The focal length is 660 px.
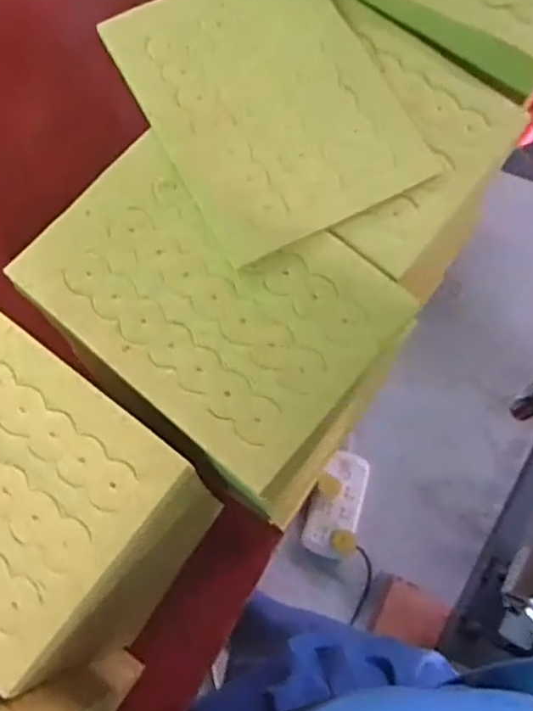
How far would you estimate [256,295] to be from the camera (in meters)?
0.316

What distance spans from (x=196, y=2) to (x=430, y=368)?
44.97 inches

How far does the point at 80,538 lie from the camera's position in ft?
0.915

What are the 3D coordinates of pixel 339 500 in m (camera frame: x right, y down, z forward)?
(0.139, 0.282, 1.322)

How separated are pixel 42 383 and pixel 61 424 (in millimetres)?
21

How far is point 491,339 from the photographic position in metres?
1.428

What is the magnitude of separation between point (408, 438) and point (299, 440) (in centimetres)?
112.6

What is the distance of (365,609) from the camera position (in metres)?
1.278

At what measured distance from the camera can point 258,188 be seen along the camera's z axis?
32.8cm

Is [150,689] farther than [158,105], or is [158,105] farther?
[150,689]

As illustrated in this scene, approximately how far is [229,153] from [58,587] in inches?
8.63

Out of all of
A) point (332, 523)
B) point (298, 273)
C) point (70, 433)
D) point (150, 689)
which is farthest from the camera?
point (332, 523)

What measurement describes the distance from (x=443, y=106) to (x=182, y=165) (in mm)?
138

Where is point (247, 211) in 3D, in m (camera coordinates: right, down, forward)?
(-0.010, -0.071, 0.325)

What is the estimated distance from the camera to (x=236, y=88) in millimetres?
344

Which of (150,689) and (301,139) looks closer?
(301,139)

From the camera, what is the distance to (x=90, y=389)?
0.974ft

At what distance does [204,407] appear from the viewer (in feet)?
0.989

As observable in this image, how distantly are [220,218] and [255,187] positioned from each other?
0.078 ft

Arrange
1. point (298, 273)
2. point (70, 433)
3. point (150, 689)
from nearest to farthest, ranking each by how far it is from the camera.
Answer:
point (70, 433) < point (298, 273) < point (150, 689)

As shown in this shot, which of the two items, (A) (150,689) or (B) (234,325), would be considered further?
(A) (150,689)

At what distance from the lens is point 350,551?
1.304 metres

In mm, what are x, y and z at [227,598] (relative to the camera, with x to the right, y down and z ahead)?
(-29, 177, 486)
